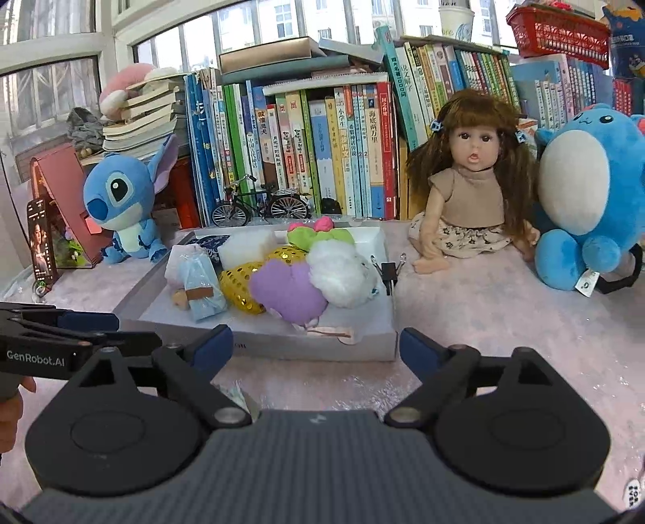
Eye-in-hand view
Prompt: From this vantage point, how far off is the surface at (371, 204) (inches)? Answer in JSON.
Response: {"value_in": 20.6}

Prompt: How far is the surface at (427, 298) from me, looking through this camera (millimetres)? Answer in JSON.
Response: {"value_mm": 312}

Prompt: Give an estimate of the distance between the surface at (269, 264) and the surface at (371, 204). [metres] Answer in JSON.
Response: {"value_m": 0.279}

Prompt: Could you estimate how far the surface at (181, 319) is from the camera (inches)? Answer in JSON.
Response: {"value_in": 12.5}

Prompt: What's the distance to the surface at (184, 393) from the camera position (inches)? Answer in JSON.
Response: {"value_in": 2.7}

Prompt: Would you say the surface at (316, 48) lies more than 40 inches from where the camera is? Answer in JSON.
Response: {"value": false}

